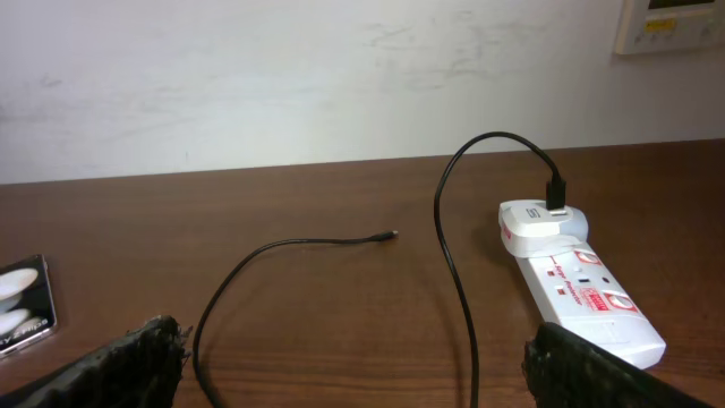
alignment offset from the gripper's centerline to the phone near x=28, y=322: left 0.326 m / down 0.184 m
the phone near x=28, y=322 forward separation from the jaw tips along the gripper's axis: 0.203 m
